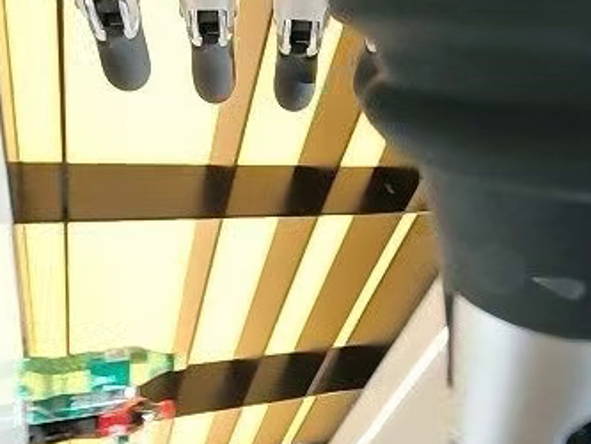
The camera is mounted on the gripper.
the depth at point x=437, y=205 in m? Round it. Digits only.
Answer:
0.08
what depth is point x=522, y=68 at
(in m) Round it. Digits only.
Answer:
0.06
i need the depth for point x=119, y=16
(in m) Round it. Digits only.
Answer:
0.14
